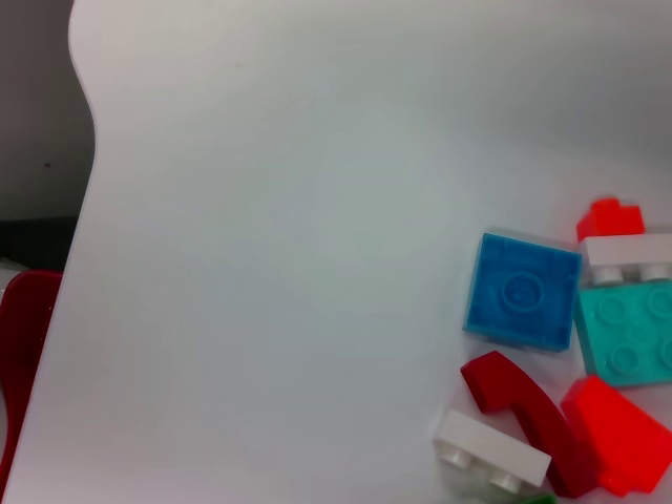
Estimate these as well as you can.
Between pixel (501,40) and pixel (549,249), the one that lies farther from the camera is pixel (501,40).
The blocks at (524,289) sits 0.20 metres from the camera.
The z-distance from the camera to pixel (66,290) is 0.22 metres.
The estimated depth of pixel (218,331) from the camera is 0.21 metres.
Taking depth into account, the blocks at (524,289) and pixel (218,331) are 0.10 metres apart.
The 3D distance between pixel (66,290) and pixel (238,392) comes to 0.07 metres.
